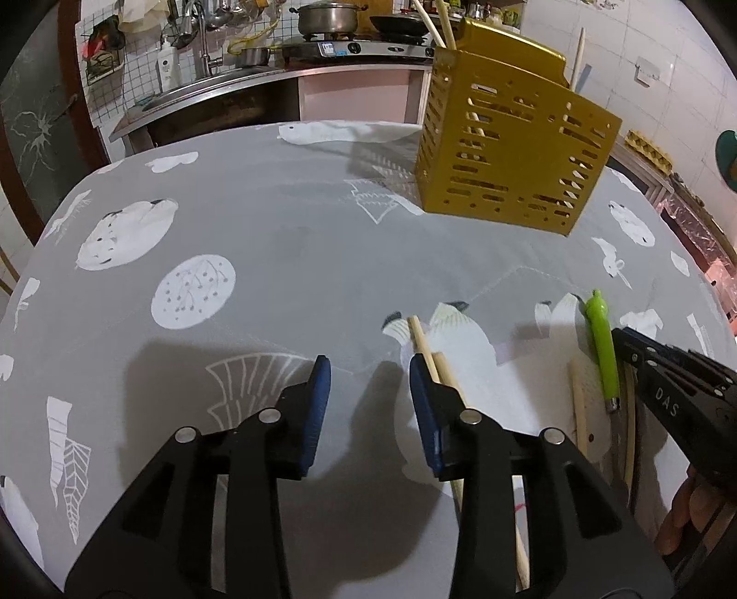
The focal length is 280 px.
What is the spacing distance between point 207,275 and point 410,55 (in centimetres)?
126.7

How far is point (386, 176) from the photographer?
239 mm

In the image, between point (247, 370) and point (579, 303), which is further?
point (579, 303)

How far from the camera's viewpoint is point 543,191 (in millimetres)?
190

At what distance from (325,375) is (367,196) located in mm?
153

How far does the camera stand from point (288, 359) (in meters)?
0.135

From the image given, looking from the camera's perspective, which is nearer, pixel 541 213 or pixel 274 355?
pixel 274 355

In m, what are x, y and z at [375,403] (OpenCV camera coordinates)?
(0.003, 0.051, 0.125)

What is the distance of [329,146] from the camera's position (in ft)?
0.879

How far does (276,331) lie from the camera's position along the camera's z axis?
0.469 feet

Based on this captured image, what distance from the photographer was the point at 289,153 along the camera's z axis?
25.7 centimetres

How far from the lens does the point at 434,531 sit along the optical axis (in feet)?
0.286

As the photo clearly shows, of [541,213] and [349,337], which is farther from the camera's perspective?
[541,213]

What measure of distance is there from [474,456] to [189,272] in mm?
186

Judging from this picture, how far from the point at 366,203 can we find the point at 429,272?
0.254 feet

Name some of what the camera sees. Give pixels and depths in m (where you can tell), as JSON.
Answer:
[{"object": "pot", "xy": [327, 18]}, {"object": "tabletop", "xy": [286, 257], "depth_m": 0.174}]

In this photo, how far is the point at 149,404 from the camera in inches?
4.25

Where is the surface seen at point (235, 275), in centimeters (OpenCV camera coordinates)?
(-8.2, -1.1, 16.3)
